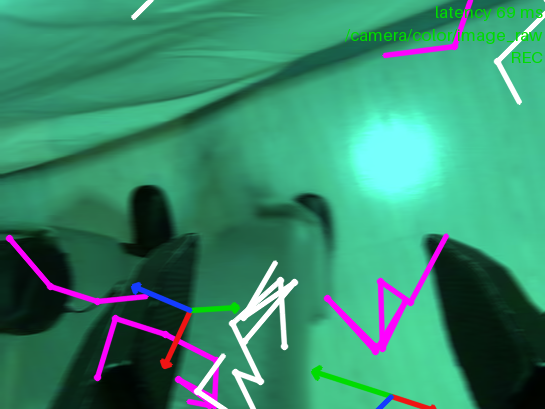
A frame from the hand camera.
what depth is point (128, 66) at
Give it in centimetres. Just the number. 28.8
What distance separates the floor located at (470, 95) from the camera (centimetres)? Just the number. 55.8
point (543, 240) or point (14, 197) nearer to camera point (543, 240)
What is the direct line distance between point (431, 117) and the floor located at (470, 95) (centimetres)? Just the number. 6.3
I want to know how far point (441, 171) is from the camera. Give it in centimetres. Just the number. 57.2
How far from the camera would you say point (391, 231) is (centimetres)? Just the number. 59.2
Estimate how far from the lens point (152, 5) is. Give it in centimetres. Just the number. 23.3
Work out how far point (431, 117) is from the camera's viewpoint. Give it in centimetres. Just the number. 57.0
